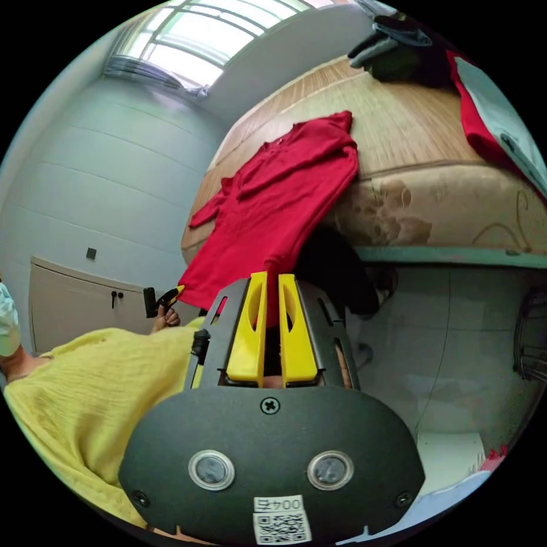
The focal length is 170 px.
- How much distance separates the camera from the point at (309, 373), in cm? Format: JSON
- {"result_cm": 5.9}
- how much deeper in the frame is the point at (135, 254) than the point at (347, 156)
In cm, please. Format: JSON
- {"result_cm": 97.8}
- How much farther away does the point at (220, 138) sit than the point at (308, 309), in cm? Format: JSON
- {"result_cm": 170.6}
- So how far is the point at (150, 155) from the point at (308, 309), in cm? Format: JSON
- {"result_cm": 219.7}
